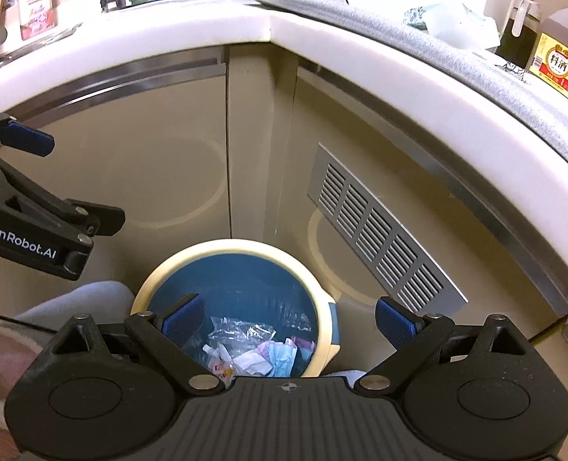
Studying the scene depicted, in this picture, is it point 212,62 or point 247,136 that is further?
point 247,136

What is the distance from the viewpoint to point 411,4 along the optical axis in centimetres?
43.5

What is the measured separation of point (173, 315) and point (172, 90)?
0.281m

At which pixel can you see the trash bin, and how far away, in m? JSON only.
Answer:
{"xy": [237, 312], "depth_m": 0.554}

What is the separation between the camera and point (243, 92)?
0.339 m

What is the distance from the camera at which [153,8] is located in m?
0.345

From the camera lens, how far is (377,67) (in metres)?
0.183

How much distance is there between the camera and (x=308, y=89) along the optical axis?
0.298 metres

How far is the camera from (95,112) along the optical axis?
0.816 ft

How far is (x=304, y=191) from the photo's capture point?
38.5cm

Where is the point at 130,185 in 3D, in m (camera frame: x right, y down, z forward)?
(-0.204, -0.059, 0.345)

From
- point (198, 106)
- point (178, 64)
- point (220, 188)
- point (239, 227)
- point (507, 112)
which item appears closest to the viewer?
point (507, 112)

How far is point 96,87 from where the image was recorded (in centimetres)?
22.8

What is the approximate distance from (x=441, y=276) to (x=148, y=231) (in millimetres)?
402

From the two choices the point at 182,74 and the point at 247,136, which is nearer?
the point at 182,74

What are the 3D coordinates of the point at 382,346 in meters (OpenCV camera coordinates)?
(0.126, 0.149, 0.335)

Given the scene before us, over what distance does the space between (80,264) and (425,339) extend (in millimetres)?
123
